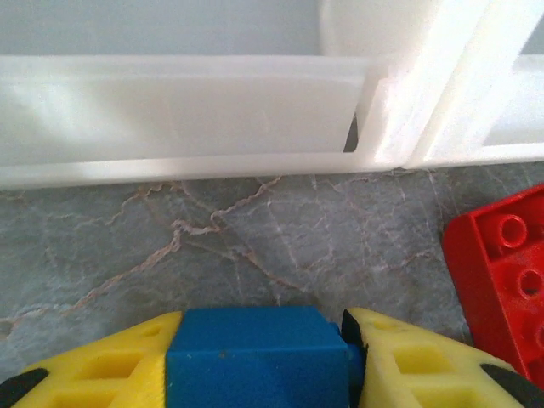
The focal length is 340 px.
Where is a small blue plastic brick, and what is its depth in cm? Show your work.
Location: (248, 357)
Opposite edges: (166, 357), (348, 357)
Apparent size = 348 - 166 = 182 px
True size ~ 3.8 cm
Depth = focal length * true size / apparent size = 340 * 3.8 / 182 = 7.1 cm
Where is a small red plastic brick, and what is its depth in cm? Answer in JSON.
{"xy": [494, 244], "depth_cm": 9.8}
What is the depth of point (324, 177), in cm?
11.1
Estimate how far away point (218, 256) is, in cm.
10.5
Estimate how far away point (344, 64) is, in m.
0.064
